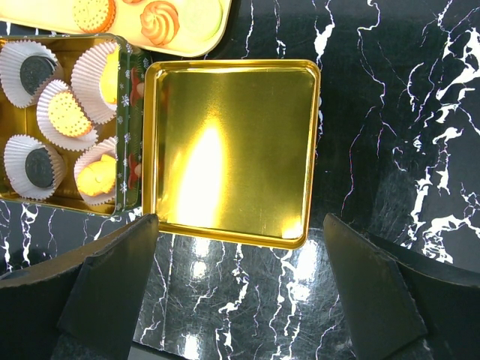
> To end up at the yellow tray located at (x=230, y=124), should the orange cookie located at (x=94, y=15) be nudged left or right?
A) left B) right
B)
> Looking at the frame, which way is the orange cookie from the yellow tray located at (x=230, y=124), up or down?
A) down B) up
B)
